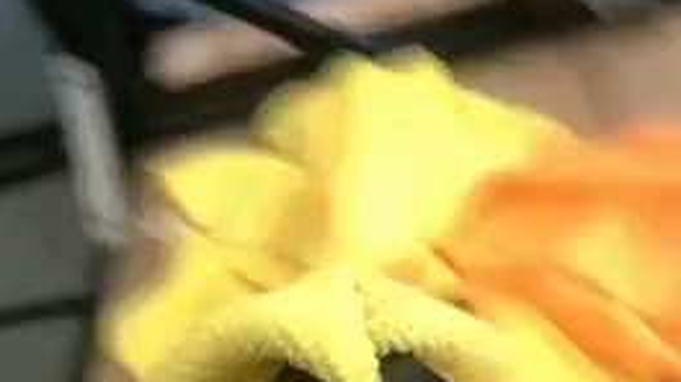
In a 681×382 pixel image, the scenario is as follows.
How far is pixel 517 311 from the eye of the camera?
1.587 feet

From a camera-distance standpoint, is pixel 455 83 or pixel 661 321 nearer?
pixel 661 321

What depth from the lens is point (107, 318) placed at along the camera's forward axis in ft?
1.98

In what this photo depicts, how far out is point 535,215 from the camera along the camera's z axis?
0.53 meters

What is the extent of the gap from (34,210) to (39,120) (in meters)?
0.13

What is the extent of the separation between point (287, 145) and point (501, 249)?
0.20 meters

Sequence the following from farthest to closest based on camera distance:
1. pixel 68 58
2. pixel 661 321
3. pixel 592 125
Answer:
1. pixel 68 58
2. pixel 592 125
3. pixel 661 321

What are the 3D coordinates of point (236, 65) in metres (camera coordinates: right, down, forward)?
(-0.096, -0.114, 0.777)

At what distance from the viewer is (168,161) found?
2.376 ft

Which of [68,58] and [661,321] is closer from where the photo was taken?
[661,321]

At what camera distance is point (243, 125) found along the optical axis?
0.73 meters

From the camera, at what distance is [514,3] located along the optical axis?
28.08 inches

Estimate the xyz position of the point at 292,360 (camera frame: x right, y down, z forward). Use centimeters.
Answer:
(-0.6, 1.9, 9.5)

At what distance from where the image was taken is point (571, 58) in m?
0.67

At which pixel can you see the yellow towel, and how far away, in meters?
[352,341], 0.095 meters

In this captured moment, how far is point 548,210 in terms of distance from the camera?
0.53 m

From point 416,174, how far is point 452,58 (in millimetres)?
158

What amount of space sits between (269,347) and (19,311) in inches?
23.63
